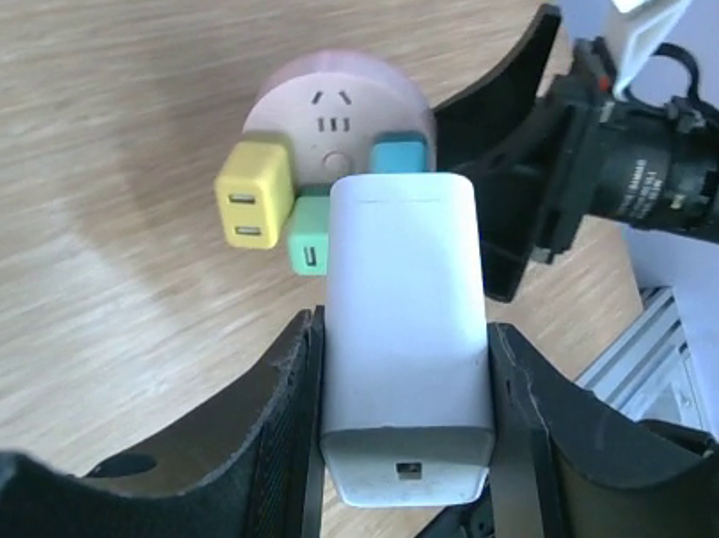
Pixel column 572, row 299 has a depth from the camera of 0.66 m.
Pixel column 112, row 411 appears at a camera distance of 0.38 m.
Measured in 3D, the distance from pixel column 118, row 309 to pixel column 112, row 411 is 0.05 m.
